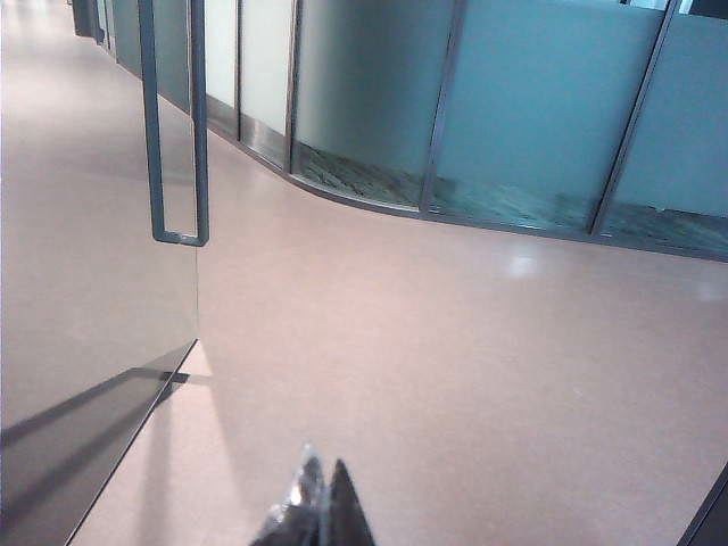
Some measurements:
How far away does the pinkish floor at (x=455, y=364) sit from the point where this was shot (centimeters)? 172.6
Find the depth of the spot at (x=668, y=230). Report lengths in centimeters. 306.8
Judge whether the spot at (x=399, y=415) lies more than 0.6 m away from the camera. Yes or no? yes
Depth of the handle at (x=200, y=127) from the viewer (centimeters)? 126.0
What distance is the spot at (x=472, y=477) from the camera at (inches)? 51.1
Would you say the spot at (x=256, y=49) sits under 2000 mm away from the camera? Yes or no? no
